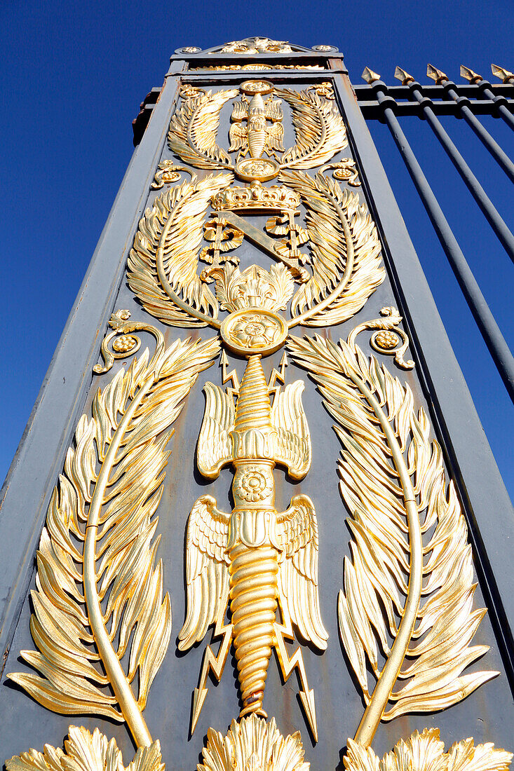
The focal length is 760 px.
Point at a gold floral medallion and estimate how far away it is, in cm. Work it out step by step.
Position in the image: (254, 331)
Endpoints: (221, 331), (287, 331)
Apparent size = 287 - 221 = 66 px
Actual size ≈ 17.2 cm
Depth = focal length * actual size / apparent size = 760 * 17.2 / 66 = 198.1 cm
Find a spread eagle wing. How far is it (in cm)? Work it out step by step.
Position in the image: (205, 569)
Endpoints: (198, 641), (211, 495)
Apparent size = sqrt((211 - 198)^2 + (641 - 495)^2) = 147 px
Actual size ≈ 29.8 cm
Depth = focal length * actual size / apparent size = 760 * 29.8 / 147 = 154.1 cm
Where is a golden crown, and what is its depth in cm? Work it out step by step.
Position in the image: (256, 198)
Endpoints: (212, 199), (299, 198)
Apparent size = sqrt((299 - 212)^2 + (199 - 198)^2) = 87 px
Actual size ≈ 27.8 cm
Depth = focal length * actual size / apparent size = 760 * 27.8 / 87 = 242.9 cm
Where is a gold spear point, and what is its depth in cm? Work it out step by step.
Position in the image: (310, 710)
Endpoints: (306, 688), (316, 741)
Apparent size = sqrt((316 - 306)^2 + (741 - 688)^2) = 54 px
Actual size ≈ 9.9 cm
Depth = focal length * actual size / apparent size = 760 * 9.9 / 54 = 139.3 cm
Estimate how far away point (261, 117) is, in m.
2.80
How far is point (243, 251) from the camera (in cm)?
226.0
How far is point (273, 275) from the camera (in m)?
2.13
